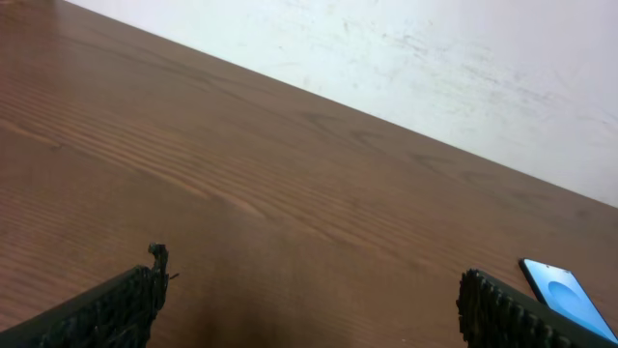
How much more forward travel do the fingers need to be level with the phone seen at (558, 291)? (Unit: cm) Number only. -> 19.4
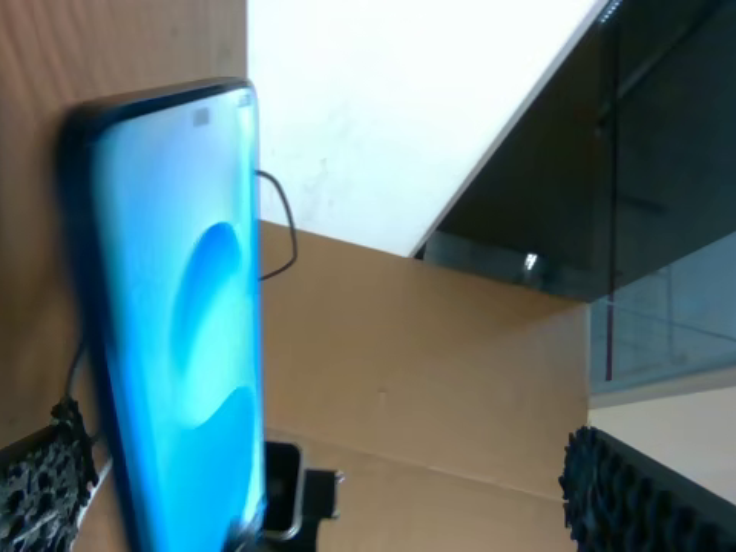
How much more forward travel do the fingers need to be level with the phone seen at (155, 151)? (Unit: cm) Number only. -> 1.5
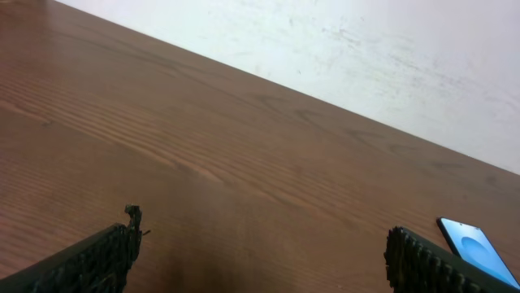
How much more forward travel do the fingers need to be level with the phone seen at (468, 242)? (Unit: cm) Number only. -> 19.7
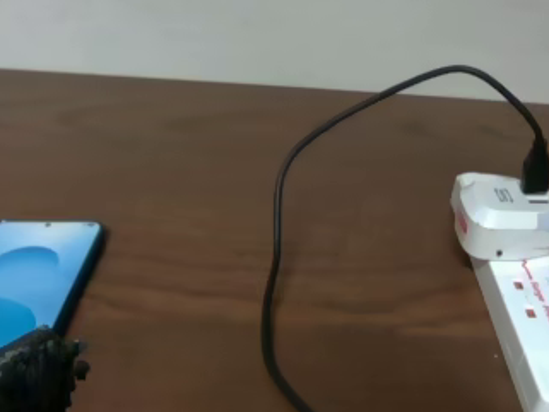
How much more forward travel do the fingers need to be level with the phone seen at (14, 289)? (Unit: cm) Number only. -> 18.8
